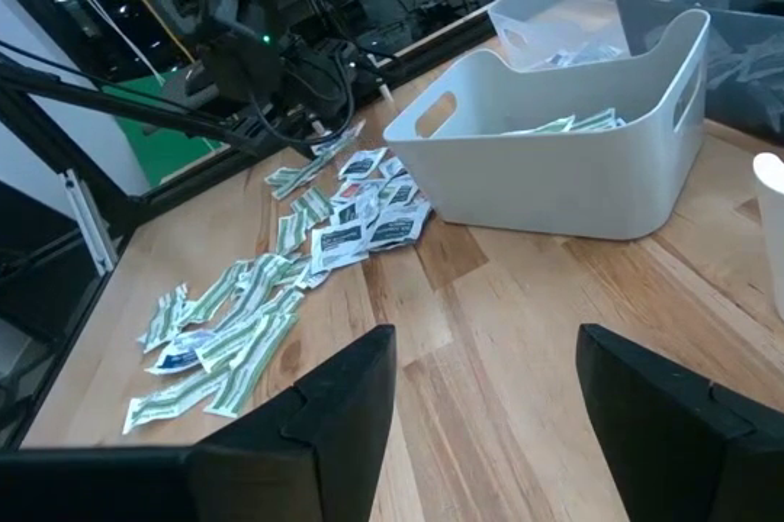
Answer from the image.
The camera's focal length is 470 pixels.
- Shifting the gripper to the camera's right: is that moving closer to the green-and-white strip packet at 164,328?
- no
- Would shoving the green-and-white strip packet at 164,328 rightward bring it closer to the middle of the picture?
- yes
